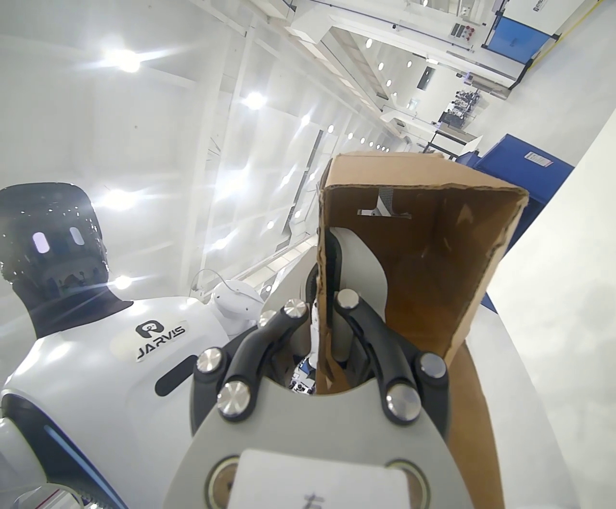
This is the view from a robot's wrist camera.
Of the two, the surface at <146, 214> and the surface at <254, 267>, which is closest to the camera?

surface at <146, 214>

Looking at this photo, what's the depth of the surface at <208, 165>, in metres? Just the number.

3.68

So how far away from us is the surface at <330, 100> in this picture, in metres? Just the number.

5.30

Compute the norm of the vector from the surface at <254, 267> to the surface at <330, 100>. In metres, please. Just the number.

4.36

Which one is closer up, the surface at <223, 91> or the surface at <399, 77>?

surface at <223, 91>

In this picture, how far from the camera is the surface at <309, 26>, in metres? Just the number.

3.49

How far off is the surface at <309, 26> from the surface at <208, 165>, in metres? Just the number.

2.71

